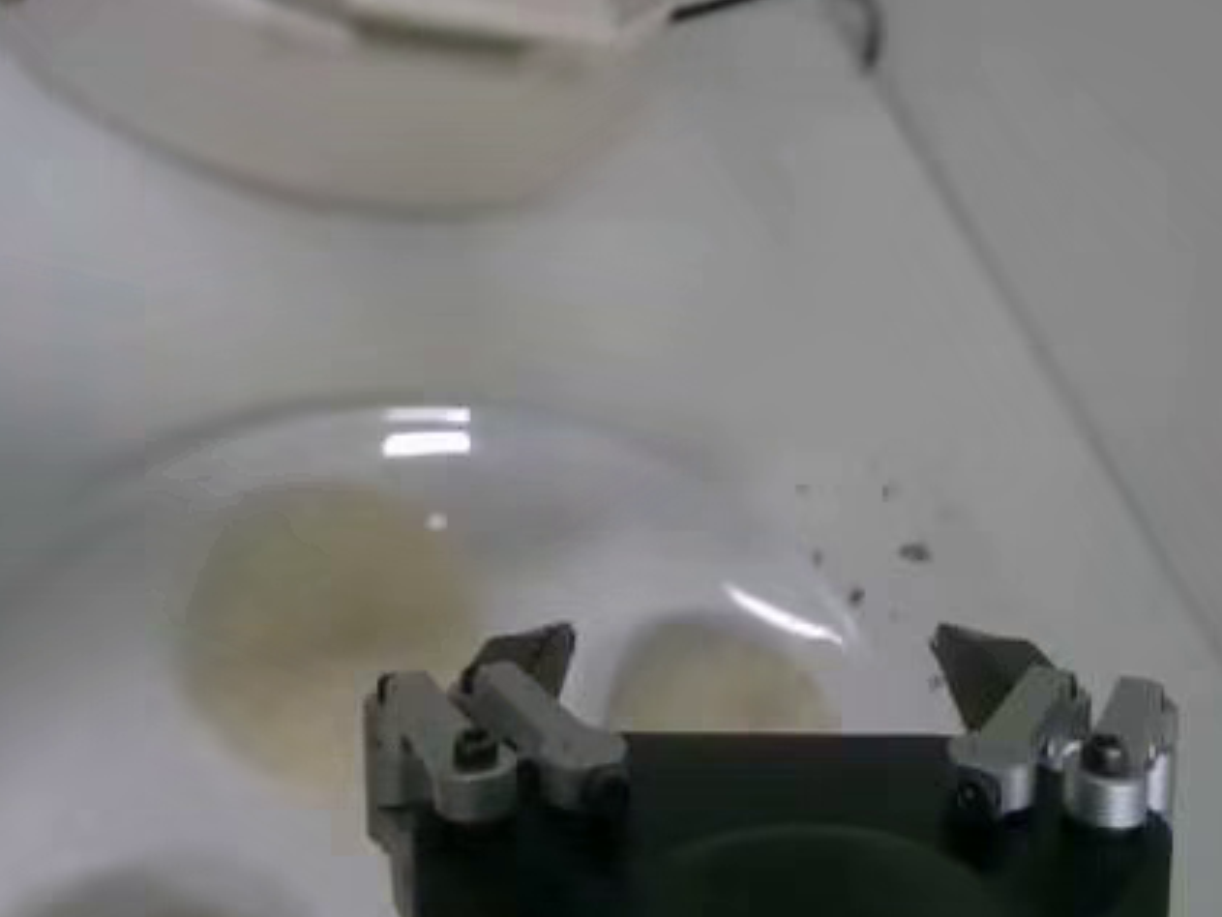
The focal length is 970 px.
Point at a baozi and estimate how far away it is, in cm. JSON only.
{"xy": [709, 680], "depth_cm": 33.0}
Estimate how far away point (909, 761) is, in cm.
16.0
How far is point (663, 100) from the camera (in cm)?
50.3
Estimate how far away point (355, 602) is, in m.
0.291
